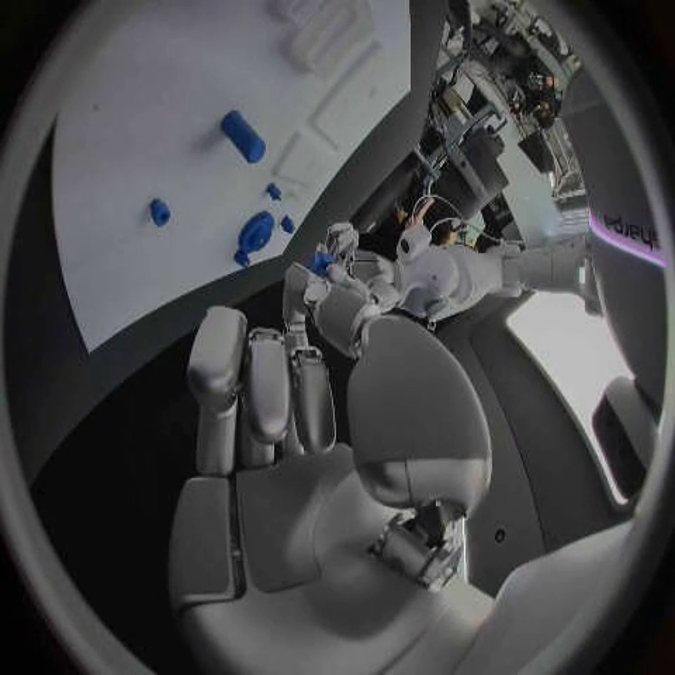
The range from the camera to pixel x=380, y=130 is two hundred seventy-two millimetres.
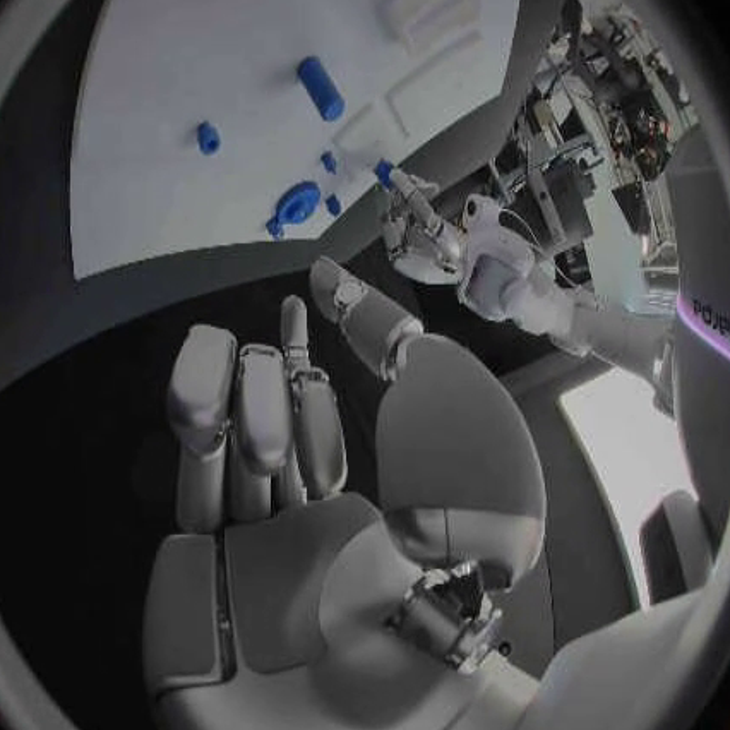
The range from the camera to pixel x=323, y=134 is one hundred seventy-five millimetres.
